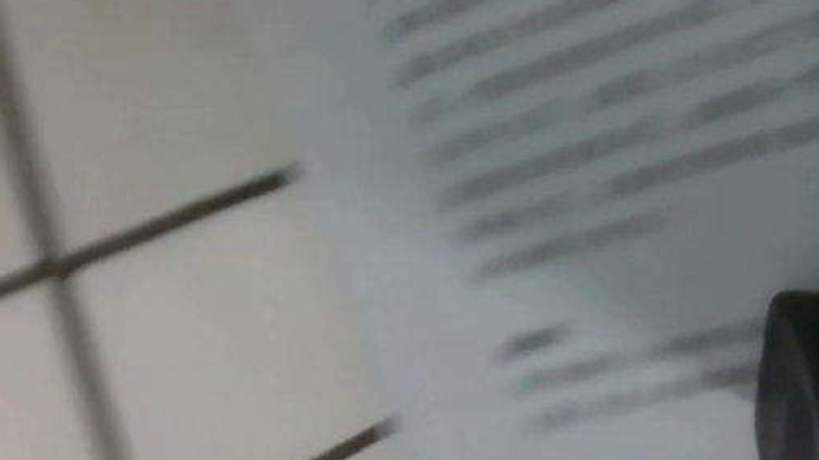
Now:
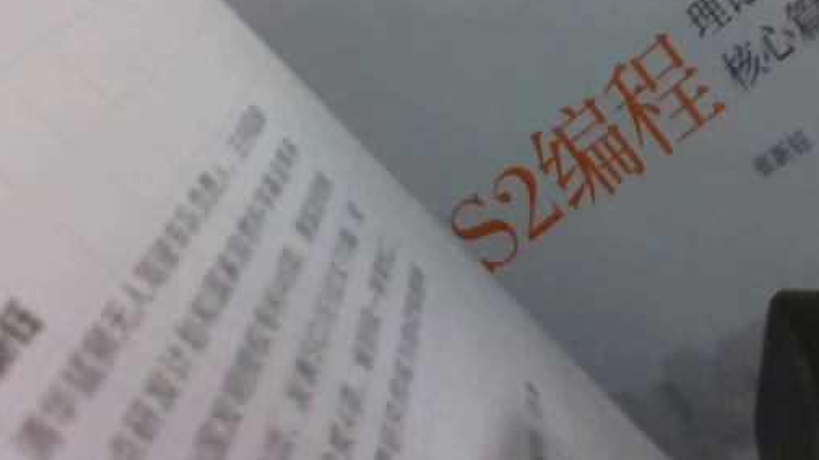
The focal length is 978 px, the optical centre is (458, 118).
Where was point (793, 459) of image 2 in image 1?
on the gripper
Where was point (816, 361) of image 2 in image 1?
on the gripper
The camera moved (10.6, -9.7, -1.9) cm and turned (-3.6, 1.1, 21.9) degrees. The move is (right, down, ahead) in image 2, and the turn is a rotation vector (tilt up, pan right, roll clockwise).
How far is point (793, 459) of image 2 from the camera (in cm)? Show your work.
Same point in image 1: it moves with the camera, so can't triangulate
Depth ≈ 10.0 cm
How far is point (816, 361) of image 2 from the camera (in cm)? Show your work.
Same point in image 1: it moves with the camera, so can't triangulate
Depth ≈ 9.4 cm
